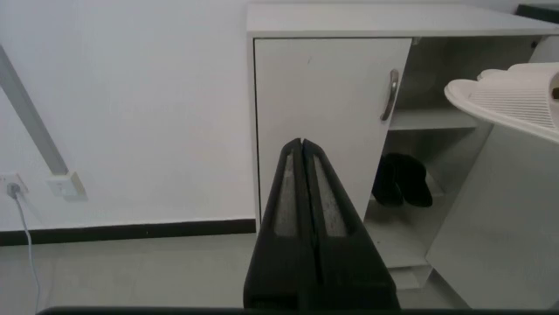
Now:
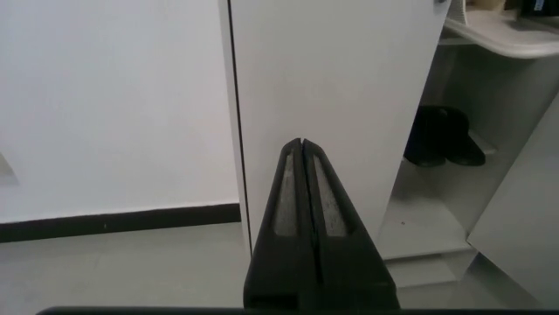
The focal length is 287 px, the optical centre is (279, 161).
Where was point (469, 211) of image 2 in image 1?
[428, 235]
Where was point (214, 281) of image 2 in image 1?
[232, 279]
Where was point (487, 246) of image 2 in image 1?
[438, 263]
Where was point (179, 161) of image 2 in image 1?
[209, 186]
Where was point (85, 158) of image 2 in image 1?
[139, 183]
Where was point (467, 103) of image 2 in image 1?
[429, 155]
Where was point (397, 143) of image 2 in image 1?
[365, 195]
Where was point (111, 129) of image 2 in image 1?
[161, 163]
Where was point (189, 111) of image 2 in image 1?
[219, 152]
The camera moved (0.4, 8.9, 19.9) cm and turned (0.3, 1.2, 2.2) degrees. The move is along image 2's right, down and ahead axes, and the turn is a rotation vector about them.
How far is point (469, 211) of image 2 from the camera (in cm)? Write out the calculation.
Match in image 1: (428, 235)
Lens distortion: small
Without the rotation = (428, 235) rotated by (-0.3, -1.2, -2.2) degrees = (423, 230)
Disparity in x = 423 − 469 = -46 px
Pixels from centre = 423 − 279 = 144 px
Depth = (focal length × move right − pixels from centre × move ahead) ÷ disparity = (287 × 0.4 − 144 × 19.9) ÷ (-46) = (114.8 − 2865.6) ÷ (-46) = -2750.8 ÷ (-46) = 59.8 cm
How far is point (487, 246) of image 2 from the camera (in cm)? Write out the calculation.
Match in image 1: (438, 263)
Lens distortion: small
Without the rotation = (438, 263) rotated by (-0.3, -1.2, -2.2) degrees = (434, 258)
Disparity in x = 434 − 487 = -53 px
Pixels from centre = 434 − 279 = 155 px
Depth = (focal length × move right − pixels from centre × move ahead) ÷ disparity = (287 × 0.4 − 155 × 19.9) ÷ (-53) = (114.8 − 3084.5) ÷ (-53) = -2969.7 ÷ (-53) = 56.0 cm
